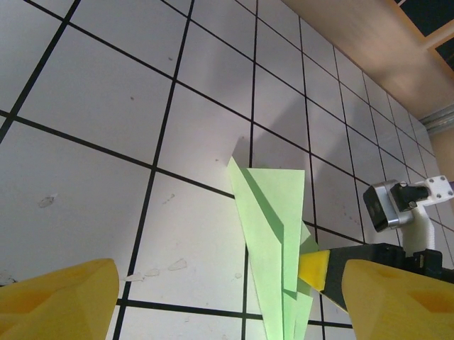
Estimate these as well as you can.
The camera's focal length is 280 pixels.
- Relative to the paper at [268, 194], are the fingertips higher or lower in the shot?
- Lower
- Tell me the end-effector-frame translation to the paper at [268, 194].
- Right 35 mm, down 53 mm and forward 140 mm
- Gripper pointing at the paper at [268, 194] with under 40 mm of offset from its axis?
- No
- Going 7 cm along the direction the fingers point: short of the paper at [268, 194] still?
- Yes
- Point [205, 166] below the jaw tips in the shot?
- No
